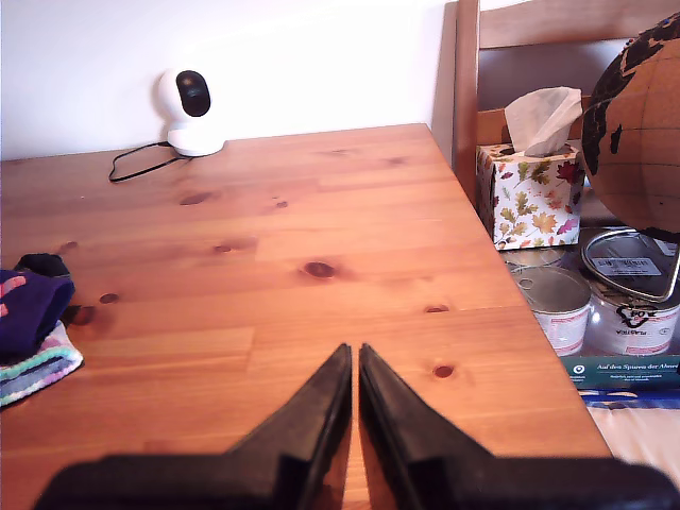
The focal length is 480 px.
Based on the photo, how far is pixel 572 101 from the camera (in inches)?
23.68

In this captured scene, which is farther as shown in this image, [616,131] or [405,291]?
[616,131]

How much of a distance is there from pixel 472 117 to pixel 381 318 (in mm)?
472

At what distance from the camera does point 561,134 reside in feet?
2.06

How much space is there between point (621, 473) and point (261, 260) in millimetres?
401

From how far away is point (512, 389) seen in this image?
0.29m

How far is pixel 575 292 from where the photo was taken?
2.105 ft

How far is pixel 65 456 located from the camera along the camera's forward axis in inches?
10.93

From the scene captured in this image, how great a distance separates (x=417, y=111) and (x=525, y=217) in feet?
0.76

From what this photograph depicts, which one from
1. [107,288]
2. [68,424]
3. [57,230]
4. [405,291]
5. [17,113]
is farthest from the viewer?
[17,113]

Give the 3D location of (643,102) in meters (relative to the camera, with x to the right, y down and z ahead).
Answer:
(0.299, -0.154, 0.489)

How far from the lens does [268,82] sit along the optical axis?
0.72 meters

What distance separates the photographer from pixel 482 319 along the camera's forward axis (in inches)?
13.57

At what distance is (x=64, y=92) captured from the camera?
0.72 meters

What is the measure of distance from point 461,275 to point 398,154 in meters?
0.29

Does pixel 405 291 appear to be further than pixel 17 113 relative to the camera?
No

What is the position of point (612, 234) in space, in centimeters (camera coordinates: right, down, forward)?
(40.9, -3.2, 74.7)

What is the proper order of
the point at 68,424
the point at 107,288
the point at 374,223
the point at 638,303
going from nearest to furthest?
the point at 68,424 < the point at 107,288 < the point at 374,223 < the point at 638,303

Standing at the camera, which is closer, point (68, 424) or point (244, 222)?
point (68, 424)

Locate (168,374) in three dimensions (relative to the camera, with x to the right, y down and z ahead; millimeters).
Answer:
(-119, 80, 326)

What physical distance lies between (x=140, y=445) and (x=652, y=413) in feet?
1.52

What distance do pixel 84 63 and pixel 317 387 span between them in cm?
76.2

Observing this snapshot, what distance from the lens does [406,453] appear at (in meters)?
0.08
